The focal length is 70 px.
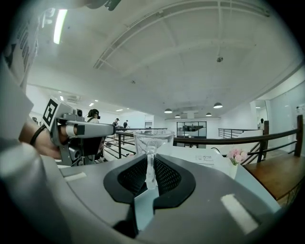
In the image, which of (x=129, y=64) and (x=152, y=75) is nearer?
(x=129, y=64)

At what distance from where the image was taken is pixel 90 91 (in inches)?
88.97

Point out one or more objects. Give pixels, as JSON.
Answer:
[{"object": "cup", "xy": [153, 138]}]

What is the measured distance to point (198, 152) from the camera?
1.398ft

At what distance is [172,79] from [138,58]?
1.958m

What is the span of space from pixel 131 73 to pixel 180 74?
232.0 cm

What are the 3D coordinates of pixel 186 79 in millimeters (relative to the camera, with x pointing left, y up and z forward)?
(-1749, 2099, 3291)

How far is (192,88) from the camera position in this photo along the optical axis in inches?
156.32

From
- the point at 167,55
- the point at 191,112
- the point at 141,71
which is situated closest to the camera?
the point at 167,55

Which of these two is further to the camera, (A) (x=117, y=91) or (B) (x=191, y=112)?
(B) (x=191, y=112)

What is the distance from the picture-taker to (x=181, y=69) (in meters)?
2.650

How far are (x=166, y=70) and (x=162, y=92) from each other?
75.59 inches

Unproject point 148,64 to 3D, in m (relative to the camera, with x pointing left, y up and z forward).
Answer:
(0.190, 2.240, 2.462)

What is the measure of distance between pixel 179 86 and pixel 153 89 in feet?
5.322

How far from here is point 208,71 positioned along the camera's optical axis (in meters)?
2.384

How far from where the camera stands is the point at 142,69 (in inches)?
109.66

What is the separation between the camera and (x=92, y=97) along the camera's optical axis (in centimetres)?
241.3

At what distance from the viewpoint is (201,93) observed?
13.797 feet
